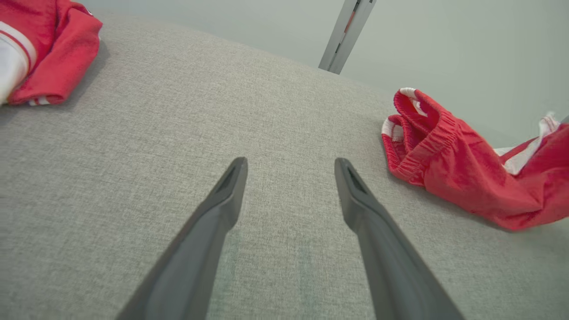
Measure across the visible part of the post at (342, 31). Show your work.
Actual size ≈ 7.7 cm
Opposite edges: (333, 27), (357, 38)
Size in the image = √((357 − 333)² + (38 − 27)²) = 26 px
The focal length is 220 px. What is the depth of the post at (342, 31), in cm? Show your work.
Distance = focal length × actual size / size in the image = 220 × 7.7 / 26 = 65.2 cm
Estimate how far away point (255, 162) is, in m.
0.18
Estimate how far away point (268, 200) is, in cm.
16.1
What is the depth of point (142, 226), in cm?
12.7
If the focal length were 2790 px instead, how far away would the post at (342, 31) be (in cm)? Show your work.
Distance = focal length × actual size / size in the image = 2790 × 7.7 / 26 = 826.3 cm
